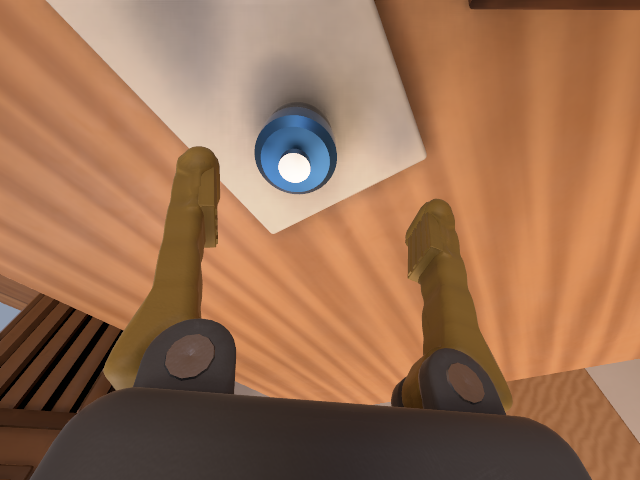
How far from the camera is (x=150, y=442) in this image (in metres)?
0.033

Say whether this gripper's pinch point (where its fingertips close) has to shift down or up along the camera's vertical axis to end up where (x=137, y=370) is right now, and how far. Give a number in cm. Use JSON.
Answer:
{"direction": "down", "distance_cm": 4.9}

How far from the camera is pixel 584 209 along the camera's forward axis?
209mm

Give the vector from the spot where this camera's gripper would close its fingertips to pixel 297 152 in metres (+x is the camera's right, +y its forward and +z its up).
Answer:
(-0.012, -0.009, 0.021)

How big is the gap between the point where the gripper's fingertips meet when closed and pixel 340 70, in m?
0.068

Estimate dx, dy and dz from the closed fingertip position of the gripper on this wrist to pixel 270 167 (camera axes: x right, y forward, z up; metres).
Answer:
(-0.028, 0.003, 0.017)

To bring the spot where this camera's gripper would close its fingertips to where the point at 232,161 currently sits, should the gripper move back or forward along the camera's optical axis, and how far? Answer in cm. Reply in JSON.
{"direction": "forward", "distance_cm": 3.5}

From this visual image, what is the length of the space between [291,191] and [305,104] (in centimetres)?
4.8

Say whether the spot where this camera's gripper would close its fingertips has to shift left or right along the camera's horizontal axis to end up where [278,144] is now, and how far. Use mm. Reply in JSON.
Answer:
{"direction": "left", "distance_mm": 22}

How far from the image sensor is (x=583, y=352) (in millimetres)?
380

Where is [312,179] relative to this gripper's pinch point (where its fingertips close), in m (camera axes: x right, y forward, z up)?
(-0.005, 0.007, 0.011)

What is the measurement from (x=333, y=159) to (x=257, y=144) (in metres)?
0.040

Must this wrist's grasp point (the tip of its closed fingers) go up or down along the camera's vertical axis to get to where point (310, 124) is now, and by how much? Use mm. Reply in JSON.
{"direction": "up", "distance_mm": 34}

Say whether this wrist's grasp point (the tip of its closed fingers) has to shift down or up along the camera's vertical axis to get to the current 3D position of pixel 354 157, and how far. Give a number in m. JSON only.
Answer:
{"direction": "up", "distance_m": 0.032}

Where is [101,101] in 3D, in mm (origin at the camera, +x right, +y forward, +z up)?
(-133, 157, 84)

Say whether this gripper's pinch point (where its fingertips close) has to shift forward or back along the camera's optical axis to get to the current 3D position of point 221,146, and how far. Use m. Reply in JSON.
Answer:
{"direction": "forward", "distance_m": 0.029}

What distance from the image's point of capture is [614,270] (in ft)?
0.848

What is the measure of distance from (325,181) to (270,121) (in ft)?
0.137

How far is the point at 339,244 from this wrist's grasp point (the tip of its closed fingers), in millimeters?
106

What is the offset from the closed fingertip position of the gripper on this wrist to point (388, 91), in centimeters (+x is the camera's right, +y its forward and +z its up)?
(3.7, 0.8, 6.0)
